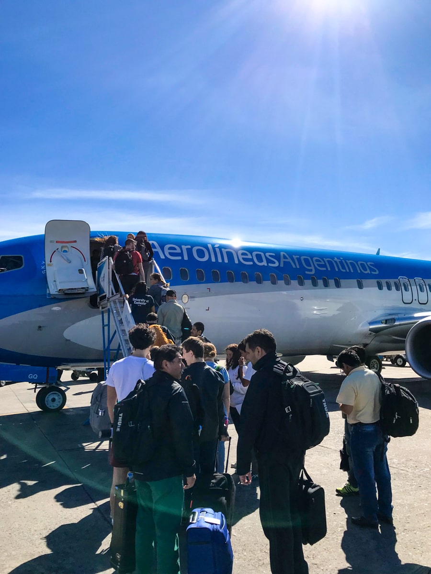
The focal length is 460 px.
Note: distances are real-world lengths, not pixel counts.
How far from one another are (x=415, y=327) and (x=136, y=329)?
932cm

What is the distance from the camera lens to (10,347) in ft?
26.8

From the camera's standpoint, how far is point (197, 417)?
4.12 metres

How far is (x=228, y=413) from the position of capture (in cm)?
491

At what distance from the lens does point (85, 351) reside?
895 centimetres

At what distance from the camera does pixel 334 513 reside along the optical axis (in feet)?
15.1

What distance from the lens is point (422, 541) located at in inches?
157

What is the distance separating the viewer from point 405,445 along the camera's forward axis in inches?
274

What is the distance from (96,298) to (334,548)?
20.3 feet

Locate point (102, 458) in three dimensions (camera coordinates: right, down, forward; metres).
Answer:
(-1.58, 2.40, 6.49)

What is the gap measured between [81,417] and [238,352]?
4873mm

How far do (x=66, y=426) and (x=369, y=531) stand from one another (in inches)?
230

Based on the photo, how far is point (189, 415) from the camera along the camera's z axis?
3188mm

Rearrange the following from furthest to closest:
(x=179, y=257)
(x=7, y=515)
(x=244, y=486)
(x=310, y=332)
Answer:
(x=310, y=332) > (x=179, y=257) > (x=244, y=486) > (x=7, y=515)

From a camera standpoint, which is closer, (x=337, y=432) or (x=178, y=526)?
(x=178, y=526)

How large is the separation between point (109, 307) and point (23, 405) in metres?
4.76

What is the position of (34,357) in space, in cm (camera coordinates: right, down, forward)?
(-332, 130, 852)

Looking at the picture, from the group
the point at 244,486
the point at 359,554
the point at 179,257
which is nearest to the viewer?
the point at 359,554

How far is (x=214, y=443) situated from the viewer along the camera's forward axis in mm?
4312

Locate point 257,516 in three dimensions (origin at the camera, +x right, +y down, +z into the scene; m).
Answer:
(0.42, 2.26, 4.55)

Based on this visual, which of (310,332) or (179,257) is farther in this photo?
(310,332)

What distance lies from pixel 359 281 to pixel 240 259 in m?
4.47

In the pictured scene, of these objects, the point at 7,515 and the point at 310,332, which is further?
the point at 310,332
